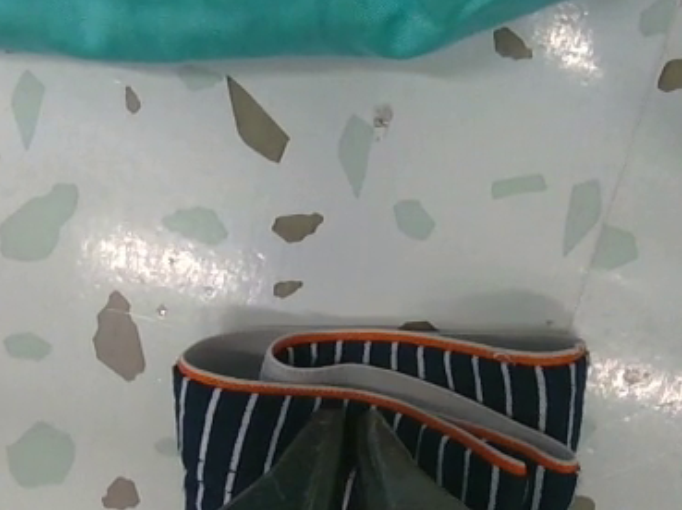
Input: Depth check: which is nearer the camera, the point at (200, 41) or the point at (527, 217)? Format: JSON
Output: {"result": "point at (200, 41)"}
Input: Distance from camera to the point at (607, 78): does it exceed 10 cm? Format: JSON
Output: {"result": true}
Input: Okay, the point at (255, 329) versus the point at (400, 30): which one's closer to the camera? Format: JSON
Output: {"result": "point at (400, 30)"}
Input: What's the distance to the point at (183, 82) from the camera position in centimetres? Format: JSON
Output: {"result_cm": 15.0}
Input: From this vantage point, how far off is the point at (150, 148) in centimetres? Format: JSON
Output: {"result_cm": 15.5}
